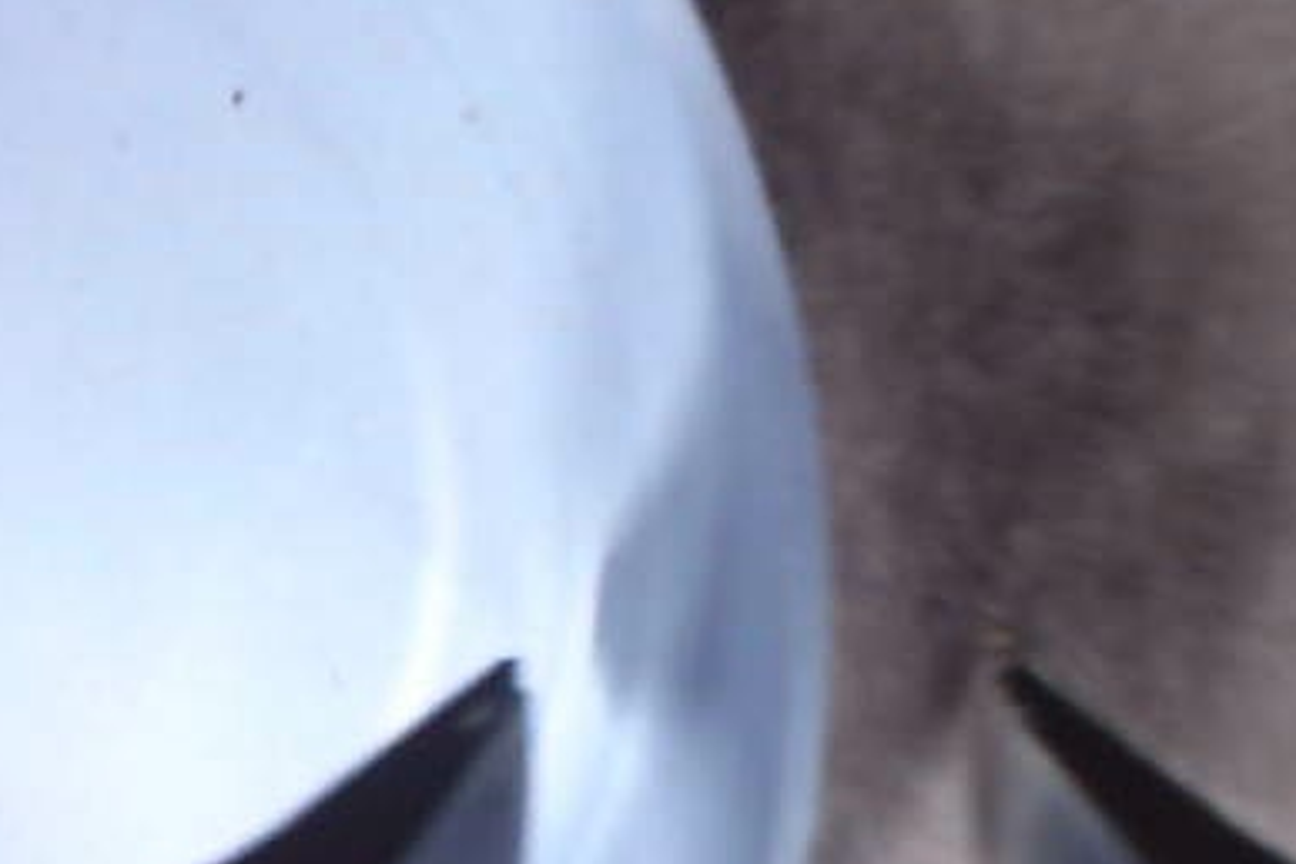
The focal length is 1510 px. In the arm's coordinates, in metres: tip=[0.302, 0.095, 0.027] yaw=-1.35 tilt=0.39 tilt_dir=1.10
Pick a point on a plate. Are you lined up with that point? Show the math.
Plate: pixel (232, 313)
Where the gripper would land: (769, 764)
Gap right in the image ≈ -0.060 m
Gap up in the image ≈ 0.035 m
Image right, in the arm's axes = (cos(yaw), sin(yaw)) = (cos(-1.35), sin(-1.35)) = (0.219, -0.976)
Image up, in the arm's axes = (-sin(yaw), cos(yaw)) = (0.976, 0.219)
Move = gap right · image right + gap up · image up = -0.060 · (0.219, -0.976) + 0.035 · (0.976, 0.219) = (0.021, 0.066) m
Goal = tip + move = (0.302, 0.095) + (0.021, 0.066) = (0.323, 0.161) m
Length of the move = √(0.021² + 0.066²) = 0.069 m
Lined up (within 0.02 m)? 0.069 ≥ 0.02, so no
